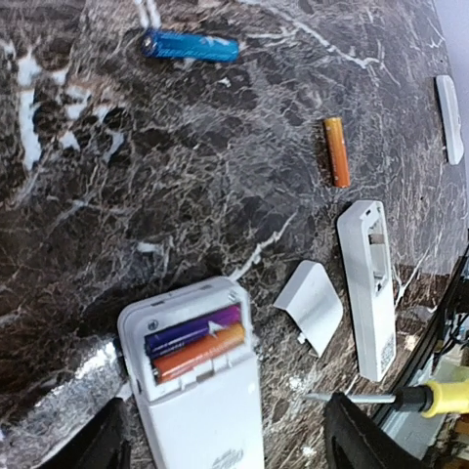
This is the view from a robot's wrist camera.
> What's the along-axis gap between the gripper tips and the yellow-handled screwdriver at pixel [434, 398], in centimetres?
About 2.1cm.
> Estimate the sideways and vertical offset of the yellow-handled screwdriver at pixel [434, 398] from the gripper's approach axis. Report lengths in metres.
0.100m to the right, then 0.035m down.
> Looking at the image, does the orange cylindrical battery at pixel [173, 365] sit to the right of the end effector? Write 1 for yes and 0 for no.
0
